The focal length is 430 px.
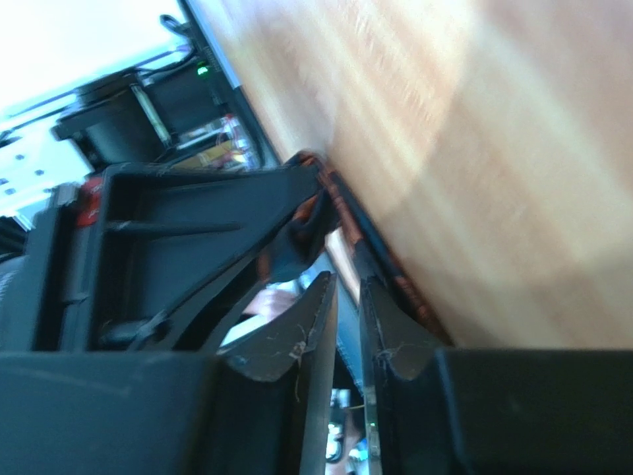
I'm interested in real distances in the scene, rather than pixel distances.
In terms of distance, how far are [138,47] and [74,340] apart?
715mm

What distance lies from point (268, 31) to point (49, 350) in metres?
0.138

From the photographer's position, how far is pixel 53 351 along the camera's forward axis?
0.493 feet

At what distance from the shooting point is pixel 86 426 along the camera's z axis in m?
0.033

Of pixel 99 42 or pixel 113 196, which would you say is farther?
pixel 99 42

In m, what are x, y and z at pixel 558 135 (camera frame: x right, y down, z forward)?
(0.028, -0.012, 0.047)

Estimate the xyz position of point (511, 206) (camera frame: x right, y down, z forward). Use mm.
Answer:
(30, -5, 63)

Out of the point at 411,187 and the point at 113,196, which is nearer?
the point at 411,187

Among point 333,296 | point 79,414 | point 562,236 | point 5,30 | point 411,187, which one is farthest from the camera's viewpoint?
point 5,30

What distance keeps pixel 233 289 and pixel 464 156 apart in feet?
0.405

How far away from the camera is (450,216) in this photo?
86 mm

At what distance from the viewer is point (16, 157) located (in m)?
0.384

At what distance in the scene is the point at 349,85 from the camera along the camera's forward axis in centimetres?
10.6

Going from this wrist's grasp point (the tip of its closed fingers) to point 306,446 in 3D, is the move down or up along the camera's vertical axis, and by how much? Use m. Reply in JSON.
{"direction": "down", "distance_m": 0.023}

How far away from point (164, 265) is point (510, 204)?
0.137 m

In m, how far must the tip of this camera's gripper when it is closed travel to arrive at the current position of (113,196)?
0.094

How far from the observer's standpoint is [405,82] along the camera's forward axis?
0.077 meters

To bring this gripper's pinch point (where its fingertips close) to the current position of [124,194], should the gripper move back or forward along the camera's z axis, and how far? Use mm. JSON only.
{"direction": "forward", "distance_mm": 22}

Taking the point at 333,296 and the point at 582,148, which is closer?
the point at 582,148

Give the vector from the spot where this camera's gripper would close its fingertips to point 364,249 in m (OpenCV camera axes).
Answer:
(0.008, -0.013, 0.001)

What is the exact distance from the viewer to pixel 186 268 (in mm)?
165

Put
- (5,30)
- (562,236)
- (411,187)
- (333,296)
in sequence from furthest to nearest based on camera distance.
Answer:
(5,30) > (333,296) > (411,187) > (562,236)

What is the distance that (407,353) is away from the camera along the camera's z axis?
79mm

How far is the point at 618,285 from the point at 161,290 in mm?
150

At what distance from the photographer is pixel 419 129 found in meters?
0.080

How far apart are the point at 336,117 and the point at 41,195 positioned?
364 mm

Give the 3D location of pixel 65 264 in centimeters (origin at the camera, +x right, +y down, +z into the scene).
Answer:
(-9.2, 1.0, 16.2)
